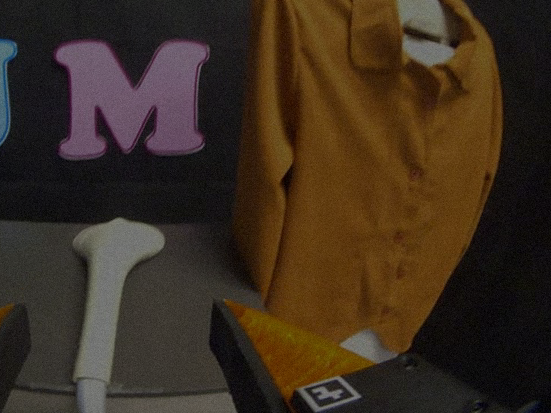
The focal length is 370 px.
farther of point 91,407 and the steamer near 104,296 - The steamer near 104,296.
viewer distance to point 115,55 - 0.708m.
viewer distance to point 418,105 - 0.438m.
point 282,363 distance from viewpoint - 0.109m.
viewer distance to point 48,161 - 0.746m.
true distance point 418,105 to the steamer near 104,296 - 0.455m.
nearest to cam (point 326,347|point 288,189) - Point 326,347.
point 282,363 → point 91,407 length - 0.251m.
